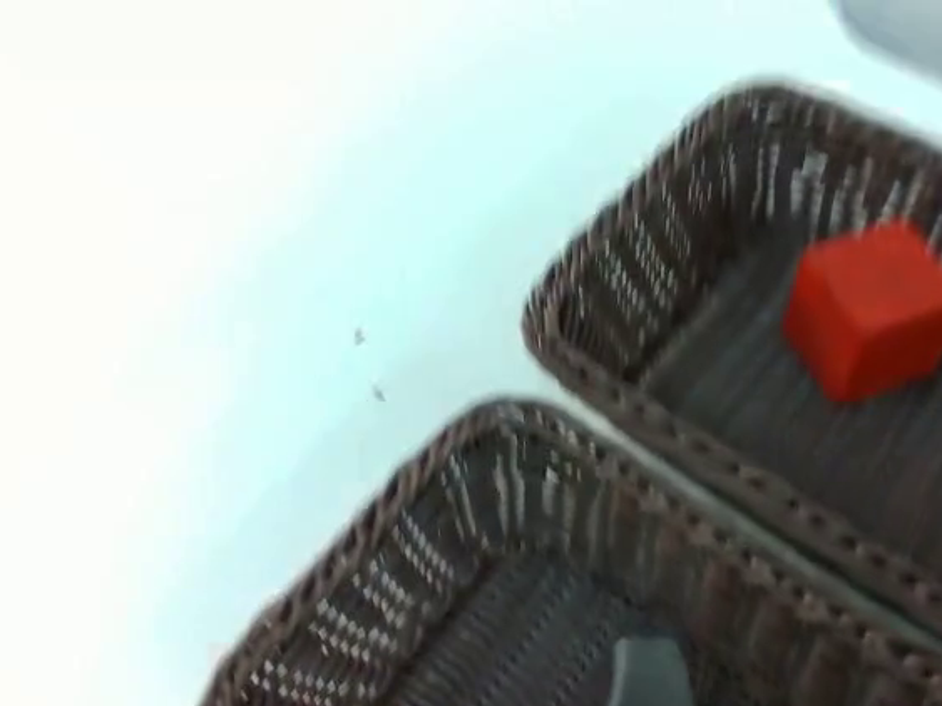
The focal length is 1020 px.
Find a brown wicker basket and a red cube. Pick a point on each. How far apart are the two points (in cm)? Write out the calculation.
Brown wicker basket: at (921, 489), depth ~ 42.9 cm
Red cube: at (875, 305), depth ~ 41.2 cm
Difference in the image plane ~ 7.9 cm
Depth difference = 42.9 - 41.2 = 1.7 cm
Total distance = sqrt(difference in the image plane**2 + depth difference**2) = sqrt(7.9**2 + 1.7**2) = 8.1 cm
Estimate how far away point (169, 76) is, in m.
0.632
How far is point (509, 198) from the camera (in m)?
0.557
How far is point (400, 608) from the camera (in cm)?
41.5
